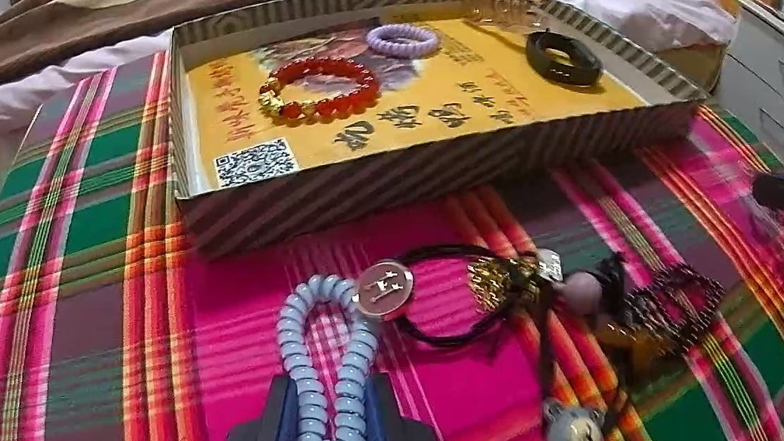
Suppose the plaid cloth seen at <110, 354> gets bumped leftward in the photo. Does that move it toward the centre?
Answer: no
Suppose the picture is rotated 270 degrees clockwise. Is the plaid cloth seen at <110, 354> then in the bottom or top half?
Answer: bottom
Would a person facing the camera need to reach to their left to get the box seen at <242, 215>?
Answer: no
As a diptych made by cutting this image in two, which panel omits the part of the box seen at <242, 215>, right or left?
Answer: right
